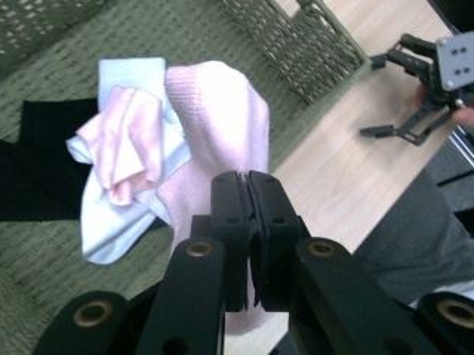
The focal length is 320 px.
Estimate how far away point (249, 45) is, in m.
0.394
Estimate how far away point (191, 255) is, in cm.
7.0
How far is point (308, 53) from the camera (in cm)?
34.0
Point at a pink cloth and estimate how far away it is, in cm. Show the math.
Location: (120, 133)
Edge pixels: (119, 86), (119, 204)
Apparent size = 204 - 86 = 118 px
Actual size: about 11.1 cm
Depth = focal length * actual size / apparent size = 320 * 11.1 / 118 = 30.1 cm
